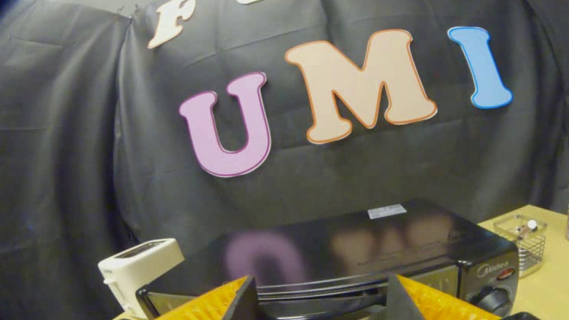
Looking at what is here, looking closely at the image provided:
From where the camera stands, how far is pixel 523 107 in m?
0.48

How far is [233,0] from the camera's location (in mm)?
739

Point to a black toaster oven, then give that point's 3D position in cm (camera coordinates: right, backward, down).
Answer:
(358, 243), at (7.0, -22.4, 9.3)

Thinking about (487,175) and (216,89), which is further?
(216,89)

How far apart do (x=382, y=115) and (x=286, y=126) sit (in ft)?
0.82

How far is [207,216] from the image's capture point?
748 millimetres

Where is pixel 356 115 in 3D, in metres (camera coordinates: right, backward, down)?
(0.180, -0.617, -0.132)

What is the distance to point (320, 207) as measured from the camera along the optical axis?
25.76 inches

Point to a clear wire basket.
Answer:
(522, 242)

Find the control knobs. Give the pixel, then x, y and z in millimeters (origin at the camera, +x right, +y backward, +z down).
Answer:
[495, 295], at (146, -105, 109)

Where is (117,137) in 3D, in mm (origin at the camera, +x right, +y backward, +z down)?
(-652, -824, -112)

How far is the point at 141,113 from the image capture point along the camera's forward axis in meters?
0.82

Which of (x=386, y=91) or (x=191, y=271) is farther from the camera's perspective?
(x=386, y=91)

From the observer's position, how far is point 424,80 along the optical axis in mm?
572

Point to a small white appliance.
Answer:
(137,269)

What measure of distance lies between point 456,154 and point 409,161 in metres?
0.14

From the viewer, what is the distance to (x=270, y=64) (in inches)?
26.77

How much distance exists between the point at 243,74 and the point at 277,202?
434mm

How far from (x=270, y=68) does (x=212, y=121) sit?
0.802 ft

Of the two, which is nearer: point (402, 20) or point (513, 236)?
point (513, 236)

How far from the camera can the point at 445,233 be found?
0.607ft
